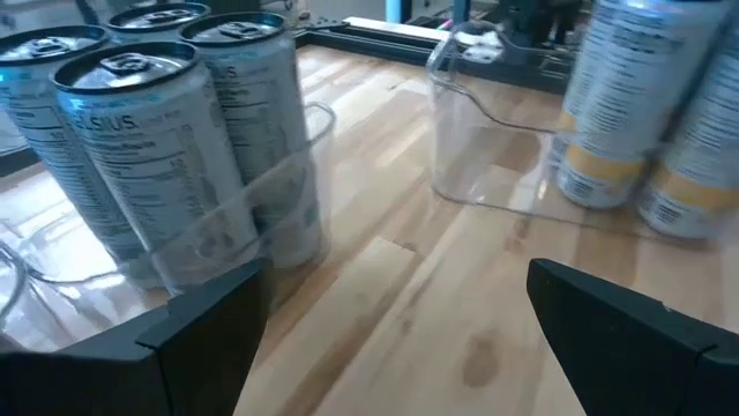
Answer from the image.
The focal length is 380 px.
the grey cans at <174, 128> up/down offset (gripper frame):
up 3.6 cm
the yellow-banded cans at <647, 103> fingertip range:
22.9 cm
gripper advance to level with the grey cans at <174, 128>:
4.9 cm
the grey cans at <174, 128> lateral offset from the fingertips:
left 8.6 cm
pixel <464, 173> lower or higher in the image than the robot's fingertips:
higher
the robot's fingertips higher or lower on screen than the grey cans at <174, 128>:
lower
